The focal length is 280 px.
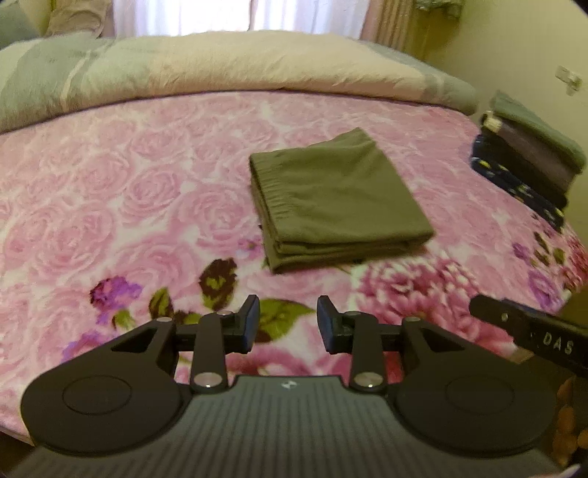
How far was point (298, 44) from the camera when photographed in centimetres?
77.9

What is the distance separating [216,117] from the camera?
21.48 inches

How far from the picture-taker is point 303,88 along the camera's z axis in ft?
2.279

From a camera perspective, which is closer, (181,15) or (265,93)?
(265,93)

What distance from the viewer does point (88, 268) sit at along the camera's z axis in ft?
0.836

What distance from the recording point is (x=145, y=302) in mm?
243

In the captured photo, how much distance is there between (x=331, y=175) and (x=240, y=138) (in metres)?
0.227

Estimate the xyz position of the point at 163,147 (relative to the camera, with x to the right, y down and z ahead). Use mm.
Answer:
(-232, -158, 447)

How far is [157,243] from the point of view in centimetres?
29.8

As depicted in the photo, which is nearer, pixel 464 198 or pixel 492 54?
pixel 464 198

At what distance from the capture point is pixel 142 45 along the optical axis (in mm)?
650

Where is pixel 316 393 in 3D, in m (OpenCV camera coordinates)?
(0.006, 0.037, 0.056)

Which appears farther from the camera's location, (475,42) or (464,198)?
(475,42)

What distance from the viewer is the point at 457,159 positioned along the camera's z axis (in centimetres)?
57.2

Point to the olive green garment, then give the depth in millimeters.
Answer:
(338, 199), 335 millimeters

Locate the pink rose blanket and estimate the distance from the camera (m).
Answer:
(110,206), 0.328 m

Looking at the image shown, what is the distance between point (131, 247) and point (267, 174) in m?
0.190

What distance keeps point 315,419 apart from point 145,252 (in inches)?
11.60

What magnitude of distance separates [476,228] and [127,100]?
0.860 meters
